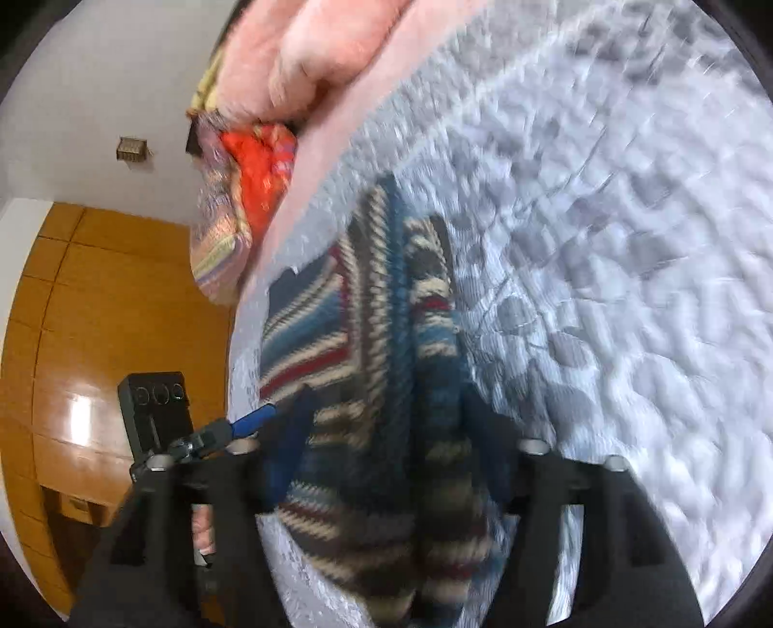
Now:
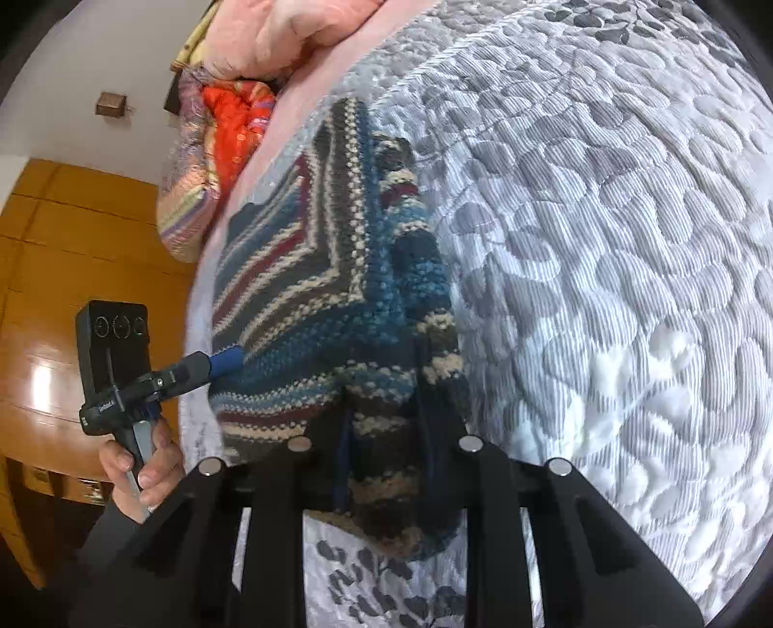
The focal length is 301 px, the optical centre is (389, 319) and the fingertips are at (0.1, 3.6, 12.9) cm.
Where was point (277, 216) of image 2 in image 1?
[319, 316]
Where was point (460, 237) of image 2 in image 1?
[503, 337]
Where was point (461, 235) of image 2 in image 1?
[504, 335]
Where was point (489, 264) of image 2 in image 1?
[532, 371]
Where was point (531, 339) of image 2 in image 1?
[566, 443]
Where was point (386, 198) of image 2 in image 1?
[413, 314]
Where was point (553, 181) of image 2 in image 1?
[595, 277]
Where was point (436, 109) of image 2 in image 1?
[468, 179]
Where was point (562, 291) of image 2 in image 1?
[598, 397]
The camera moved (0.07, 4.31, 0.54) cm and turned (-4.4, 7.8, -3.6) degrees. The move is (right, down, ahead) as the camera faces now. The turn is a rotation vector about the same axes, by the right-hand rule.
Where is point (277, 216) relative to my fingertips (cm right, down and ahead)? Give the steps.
Same point in image 1: (319, 316)
Lens distortion: too large to triangulate
Depth by eye ≈ 19.5 cm
Right of the camera ≈ -8.0 cm
Down from the camera ≈ -7.4 cm
Offset = (right, down, depth) - fingertips = (-8.0, -7.4, 19.5) - (0.1, 3.6, 12.9) = (-8.1, -11.0, 6.6) cm
If I closed now, would that point be between the fingertips? no
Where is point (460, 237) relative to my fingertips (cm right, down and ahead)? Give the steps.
Same point in image 1: (503, 337)
Lens distortion: small
Corrected for the turn = (503, 337) rotated by (4.4, -7.8, 3.6) degrees = (457, 319)
Shift in y = 319 - 237 = 82 px
Pixels from centre = 319 - 319 = 0 px
Depth = (focal length × move down - pixels from centre × move ahead) / shift = (301 × 4.31 - 0 × 0.54) / 82 = (1297.31 - 0) / 82 = 1297.31 / 82 = 15.8 cm
Right of the camera ≈ 3.9 cm
Down from the camera ≈ -4.5 cm
Offset = (right, down, depth) - fingertips = (3.9, -4.5, 15.8) - (0.1, 3.6, 12.9) = (3.8, -8.1, 2.9) cm
If I closed now, would that point be between the fingertips? no
